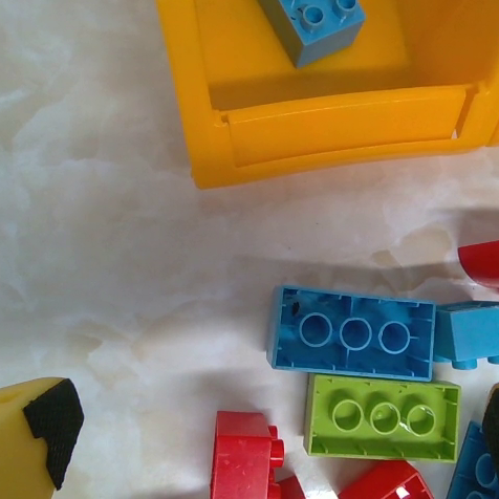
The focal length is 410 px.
Could the gripper sweep through the whole right half of the photo and hit the lime green lego at pixel [360, 417]?
yes

Which side border of the image, left or right, has more space between it and the blue brick at pixel [339, 333]?
left

Scanning the photo from top to bottom, which of the lime green lego at pixel [360, 417] or the blue brick at pixel [339, 333] would you reach last?
the lime green lego

